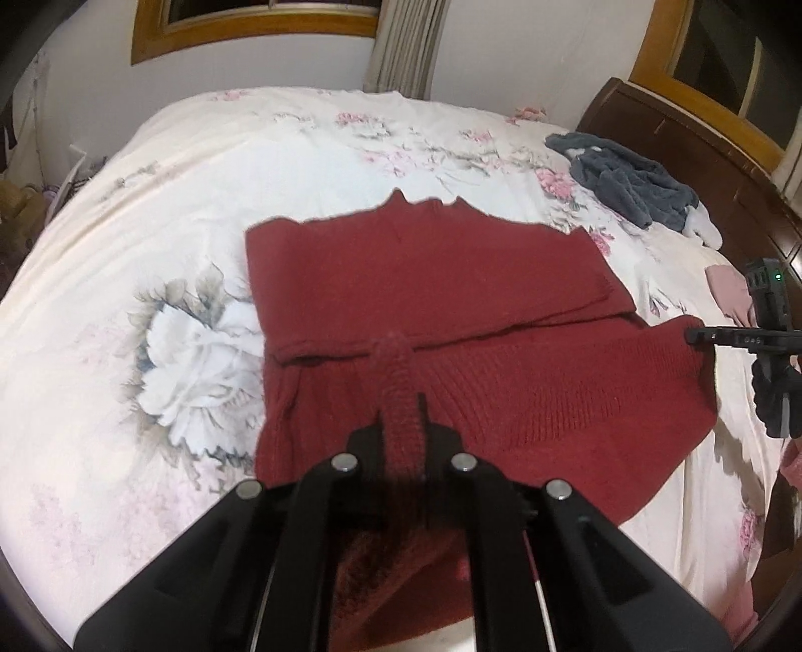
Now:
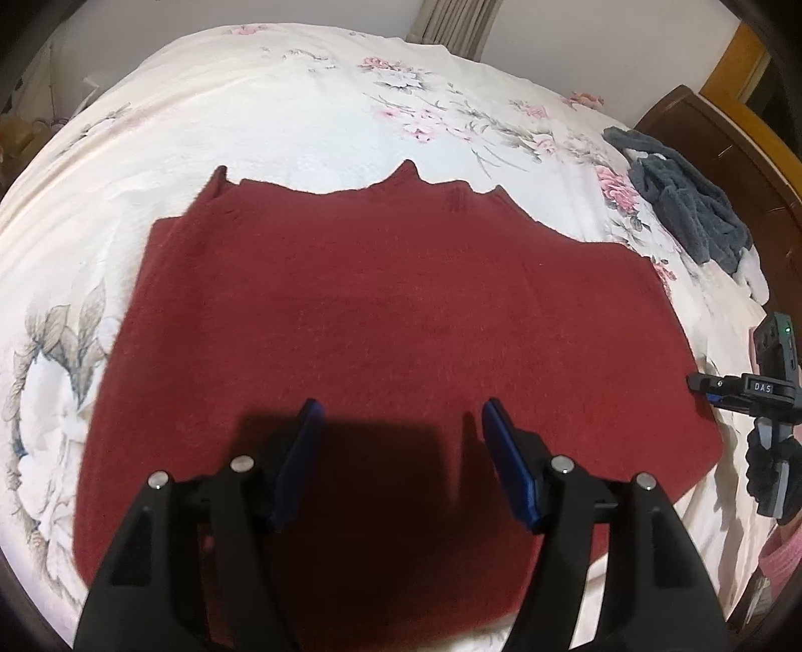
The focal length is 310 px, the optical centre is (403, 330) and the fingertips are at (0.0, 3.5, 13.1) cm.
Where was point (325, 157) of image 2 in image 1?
[335, 193]
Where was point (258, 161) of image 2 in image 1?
[289, 198]
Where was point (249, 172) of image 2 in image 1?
[287, 207]
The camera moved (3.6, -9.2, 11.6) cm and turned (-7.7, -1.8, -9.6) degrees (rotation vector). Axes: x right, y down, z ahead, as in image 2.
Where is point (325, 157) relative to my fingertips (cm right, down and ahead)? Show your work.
Match in image 1: (335, 193)
Lens distortion: too large to triangulate
Depth ≈ 27.2 cm
Right of the camera ≈ -8.0 cm
Down from the camera ≈ -17.6 cm
Offset = (right, down, depth) - fingertips = (-8.0, -17.6, 27.2) - (0.0, 3.5, 13.1) = (-8.0, -21.1, 14.1) cm
Between the fingers? no
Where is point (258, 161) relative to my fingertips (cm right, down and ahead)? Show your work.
Match in image 1: (289, 198)
Lens distortion: too large to triangulate
Depth ≈ 24.3 cm
Right of the camera ≈ -14.1 cm
Down from the camera ≈ -16.4 cm
Offset = (right, down, depth) - fingertips = (-14.1, -16.4, 24.3) - (0.0, 3.5, 13.1) = (-14.1, -19.9, 11.2) cm
Between the fingers? no
